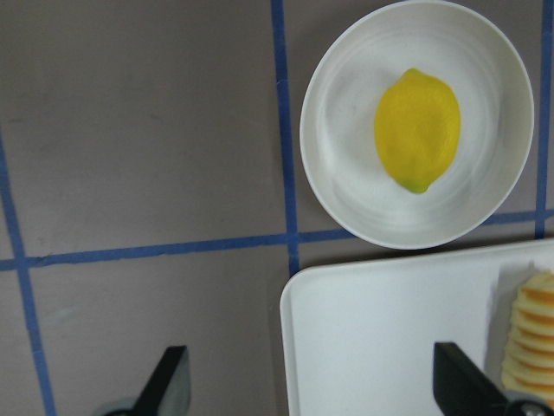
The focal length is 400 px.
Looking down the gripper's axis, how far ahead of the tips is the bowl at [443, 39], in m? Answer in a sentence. The along-axis distance from the fingertips to the bowl at [443, 39] works out to 0.198 m.
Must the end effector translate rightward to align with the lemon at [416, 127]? Yes.
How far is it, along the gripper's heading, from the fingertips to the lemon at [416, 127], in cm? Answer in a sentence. The fingertips would draw level with the lemon at [416, 127] after a forward move of 14.9 cm.
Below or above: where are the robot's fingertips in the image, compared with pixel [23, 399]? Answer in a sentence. In the image, the robot's fingertips are above pixel [23, 399].
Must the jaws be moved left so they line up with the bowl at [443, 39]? No.
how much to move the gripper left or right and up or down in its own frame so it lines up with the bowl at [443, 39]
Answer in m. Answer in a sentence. To center the bowl at [443, 39] on the tool axis, the gripper moves 0.126 m to the right and 0.178 m up.
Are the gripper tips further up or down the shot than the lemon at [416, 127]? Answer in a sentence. The gripper tips are further down in the shot.
